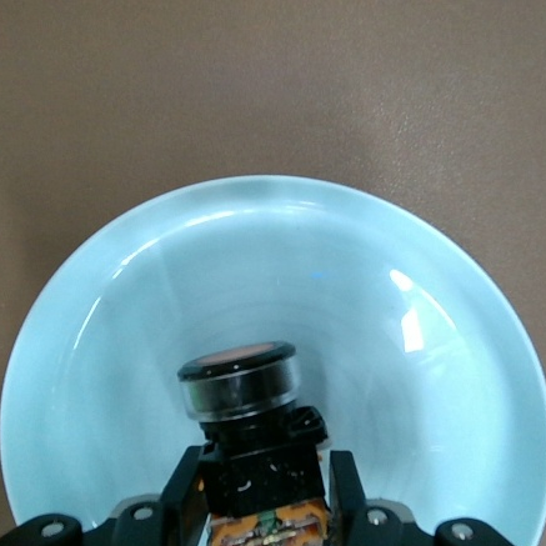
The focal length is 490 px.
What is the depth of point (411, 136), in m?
0.160
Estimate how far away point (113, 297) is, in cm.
16.6
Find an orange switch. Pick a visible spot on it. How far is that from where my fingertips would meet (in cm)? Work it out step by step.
Where the fingertips would meet: at (273, 477), depth: about 16.4 cm
Orange switch: at (246, 412), depth: about 14.0 cm
Forward = object depth - fingertip depth = 14.0 - 16.4 = -2.4 cm
Right of the fingertips: about -0.6 cm
Down from the fingertips: about -2.8 cm
Distance = sqrt(forward^2 + right^2 + down^2) = sqrt((-2.4)^2 + (-0.6)^2 + (-2.8)^2) = 3.7 cm
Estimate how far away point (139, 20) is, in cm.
16.1
